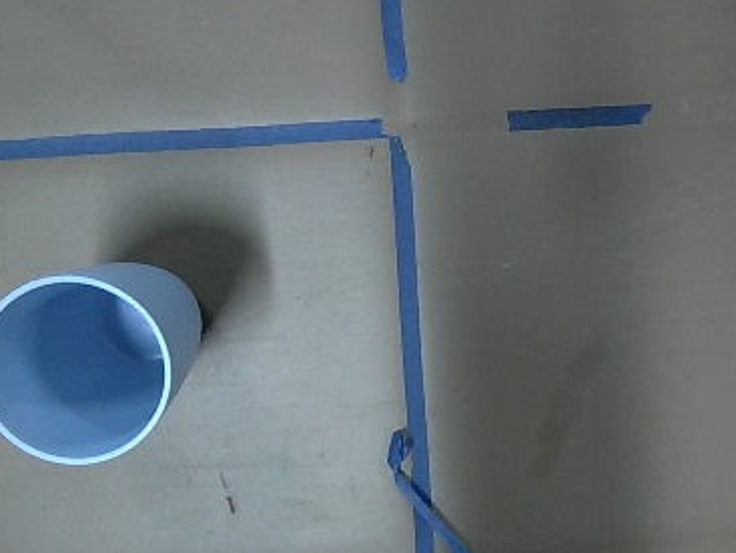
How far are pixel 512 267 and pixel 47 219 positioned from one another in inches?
9.33

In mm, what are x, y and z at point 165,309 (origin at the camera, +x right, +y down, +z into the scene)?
(-88, 14, 420)

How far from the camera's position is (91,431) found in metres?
0.426

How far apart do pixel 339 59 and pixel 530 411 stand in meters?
0.209

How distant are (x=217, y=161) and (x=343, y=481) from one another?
18.1 cm

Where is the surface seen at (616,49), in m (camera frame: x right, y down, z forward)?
(0.125, -0.115, 0.453)

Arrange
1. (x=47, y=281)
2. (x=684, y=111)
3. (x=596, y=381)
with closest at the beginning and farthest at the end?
1. (x=47, y=281)
2. (x=684, y=111)
3. (x=596, y=381)

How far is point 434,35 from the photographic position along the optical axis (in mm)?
459

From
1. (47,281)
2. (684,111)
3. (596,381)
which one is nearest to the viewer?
(47,281)

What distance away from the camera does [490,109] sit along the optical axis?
1.520ft

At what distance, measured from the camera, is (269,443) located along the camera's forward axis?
0.504m

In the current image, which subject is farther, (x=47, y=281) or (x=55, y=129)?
(x=55, y=129)

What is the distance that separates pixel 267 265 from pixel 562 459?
0.616ft

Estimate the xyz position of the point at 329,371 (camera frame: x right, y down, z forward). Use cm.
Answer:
(-1.9, 5.0, 49.5)

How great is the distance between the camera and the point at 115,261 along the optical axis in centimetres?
49.3

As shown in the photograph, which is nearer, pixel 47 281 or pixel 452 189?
pixel 47 281

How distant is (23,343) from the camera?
42.7 centimetres

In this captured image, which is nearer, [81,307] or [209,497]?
[81,307]

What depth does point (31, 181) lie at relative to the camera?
19.17 inches

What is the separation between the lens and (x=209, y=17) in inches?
18.32

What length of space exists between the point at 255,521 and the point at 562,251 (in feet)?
0.719

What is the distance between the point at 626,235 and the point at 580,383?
3.27 inches

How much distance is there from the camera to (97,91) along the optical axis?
1.561 feet
